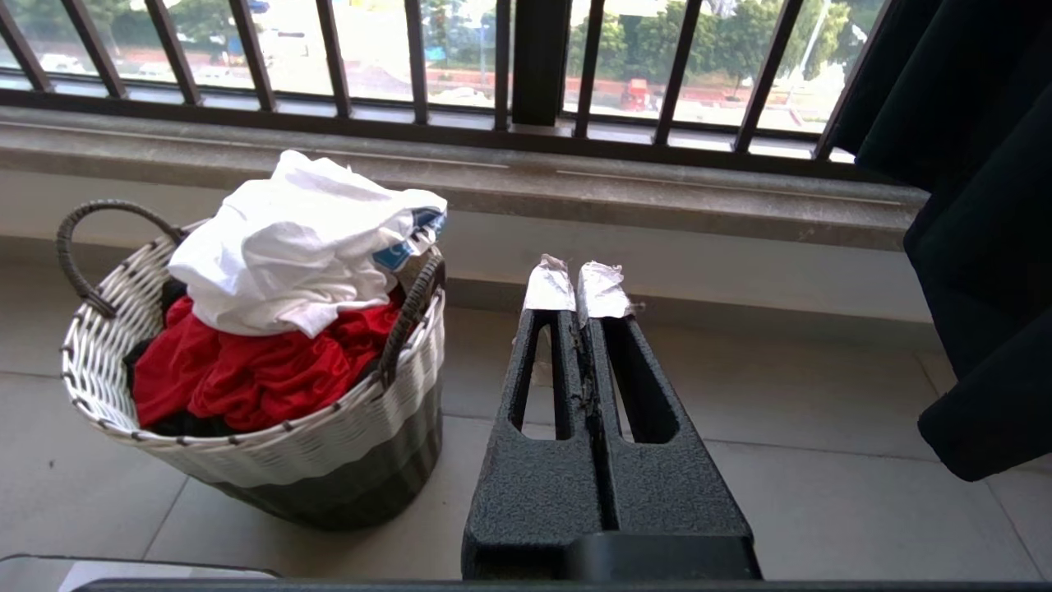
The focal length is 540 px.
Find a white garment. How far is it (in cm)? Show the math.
Pixel: (308, 237)
Edges: (226, 331), (372, 182)
Span in the image = sqrt((372 - 226)^2 + (331 - 182)^2) = 209 px
Actual span ≈ 19.8 cm
Depth = focal length * actual span / span in the image = 540 * 19.8 / 209 = 51.2 cm
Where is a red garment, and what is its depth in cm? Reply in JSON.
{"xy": [257, 381], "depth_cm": 48.6}
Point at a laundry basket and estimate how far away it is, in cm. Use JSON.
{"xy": [330, 469], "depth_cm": 56.6}
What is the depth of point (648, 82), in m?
0.86
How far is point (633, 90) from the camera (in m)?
0.87
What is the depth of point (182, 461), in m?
0.50
